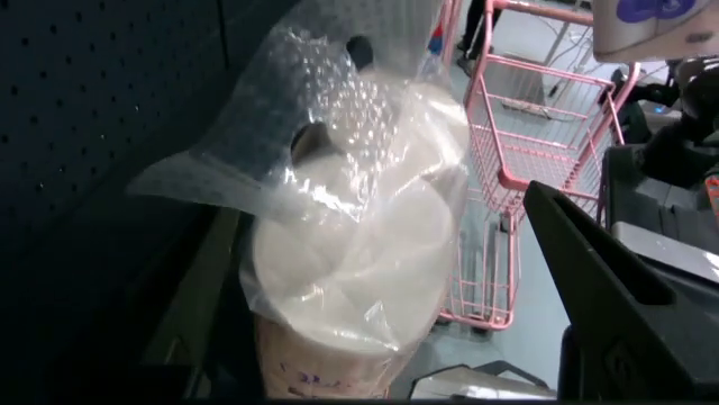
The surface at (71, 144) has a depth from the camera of 314 mm.
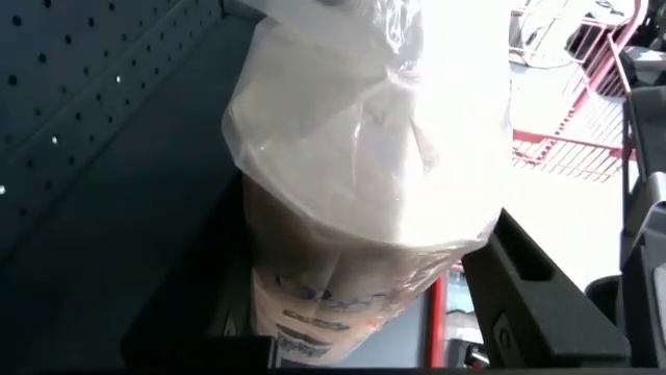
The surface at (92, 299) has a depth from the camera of 221 mm.
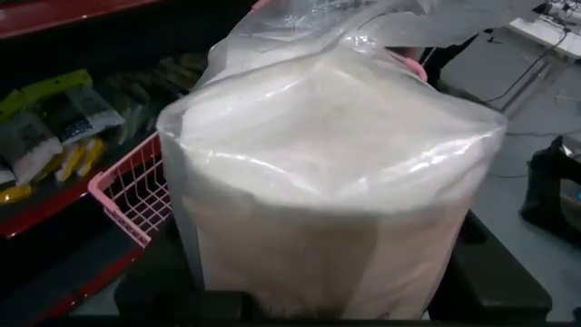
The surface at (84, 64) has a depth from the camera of 835 mm.
